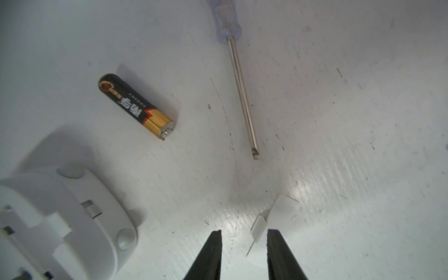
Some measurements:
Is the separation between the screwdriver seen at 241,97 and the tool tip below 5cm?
no
